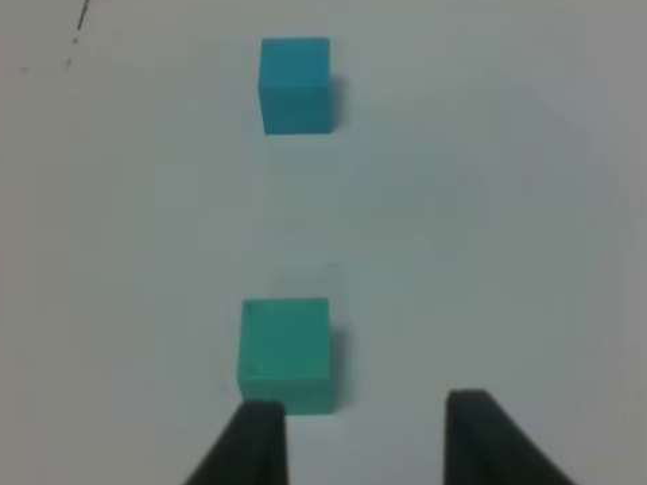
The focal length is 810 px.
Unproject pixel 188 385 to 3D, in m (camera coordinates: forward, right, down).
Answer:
(0.387, -0.064, 0.068)

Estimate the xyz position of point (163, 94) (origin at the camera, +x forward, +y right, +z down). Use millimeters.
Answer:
(510, -100, -93)

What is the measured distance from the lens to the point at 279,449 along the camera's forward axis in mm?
105

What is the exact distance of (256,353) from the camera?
0.354 metres

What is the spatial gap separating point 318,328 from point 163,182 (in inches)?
6.15

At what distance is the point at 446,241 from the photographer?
17.13 inches

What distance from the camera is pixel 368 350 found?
15.58 inches

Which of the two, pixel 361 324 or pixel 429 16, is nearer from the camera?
pixel 361 324

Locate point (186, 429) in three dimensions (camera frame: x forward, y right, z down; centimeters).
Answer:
(37.4, -6.3, 8.5)

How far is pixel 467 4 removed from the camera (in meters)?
0.558

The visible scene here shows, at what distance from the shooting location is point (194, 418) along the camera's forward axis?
0.377m

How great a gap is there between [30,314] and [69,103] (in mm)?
156

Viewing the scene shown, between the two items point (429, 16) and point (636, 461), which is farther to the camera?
point (429, 16)

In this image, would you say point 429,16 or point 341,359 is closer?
point 341,359

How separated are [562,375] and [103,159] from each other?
282 millimetres

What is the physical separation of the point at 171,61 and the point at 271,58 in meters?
0.097

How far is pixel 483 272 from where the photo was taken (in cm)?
42.2

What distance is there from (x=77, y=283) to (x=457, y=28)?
29.7 centimetres

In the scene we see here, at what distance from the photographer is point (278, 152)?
478 mm

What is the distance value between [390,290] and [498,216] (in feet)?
0.254

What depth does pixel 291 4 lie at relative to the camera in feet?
1.845
